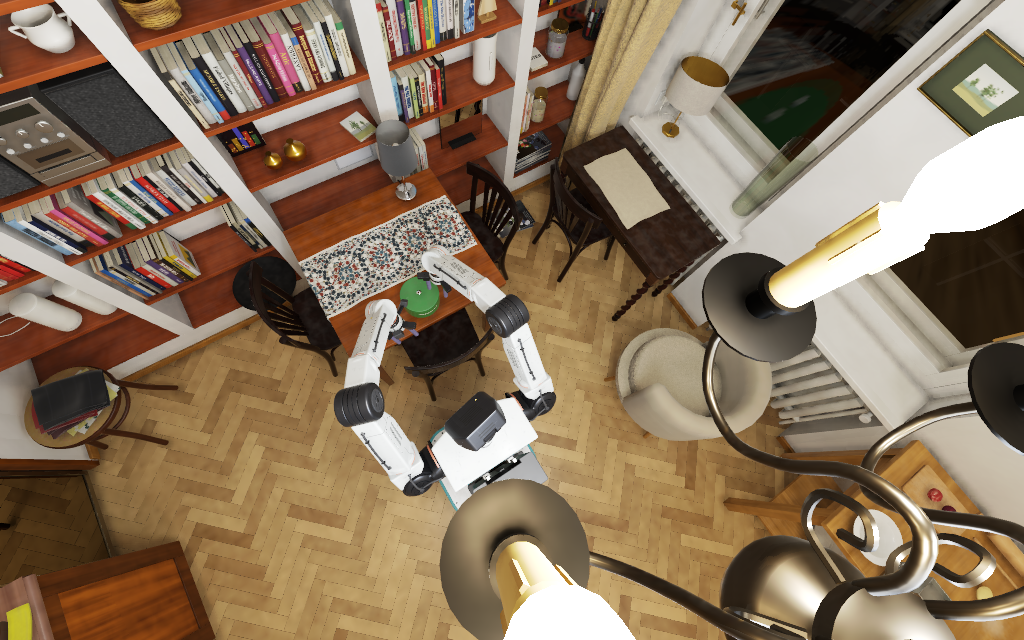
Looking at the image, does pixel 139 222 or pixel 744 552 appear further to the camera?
pixel 139 222

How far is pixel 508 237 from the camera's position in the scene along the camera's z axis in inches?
89.87

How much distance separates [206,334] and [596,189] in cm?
237.6

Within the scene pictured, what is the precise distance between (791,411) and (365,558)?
2538 millimetres

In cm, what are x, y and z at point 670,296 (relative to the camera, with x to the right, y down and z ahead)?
(108.3, -16.1, 288.7)

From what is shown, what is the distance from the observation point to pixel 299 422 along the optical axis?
244.0 centimetres

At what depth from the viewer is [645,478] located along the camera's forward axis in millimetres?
2517

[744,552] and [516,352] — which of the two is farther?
[516,352]

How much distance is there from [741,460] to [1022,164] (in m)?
2.876

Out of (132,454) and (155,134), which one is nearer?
(155,134)

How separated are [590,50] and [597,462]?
2.300m

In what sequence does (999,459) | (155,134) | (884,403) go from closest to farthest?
1. (155,134)
2. (999,459)
3. (884,403)

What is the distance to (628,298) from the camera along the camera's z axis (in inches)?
114.07

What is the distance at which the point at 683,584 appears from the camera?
234.9 cm

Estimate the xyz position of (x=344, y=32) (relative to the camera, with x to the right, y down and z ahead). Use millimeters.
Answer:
(-588, -1009, 1482)

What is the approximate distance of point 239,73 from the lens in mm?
1405

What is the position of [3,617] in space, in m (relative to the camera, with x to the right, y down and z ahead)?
(-1.596, 0.934, 1.326)

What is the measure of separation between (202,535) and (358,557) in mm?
817

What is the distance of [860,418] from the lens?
2.055m

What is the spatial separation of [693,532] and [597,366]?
42.92 inches

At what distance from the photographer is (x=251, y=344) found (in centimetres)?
255.9

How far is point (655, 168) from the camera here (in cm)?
232.8

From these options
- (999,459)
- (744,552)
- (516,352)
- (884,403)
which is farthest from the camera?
(884,403)
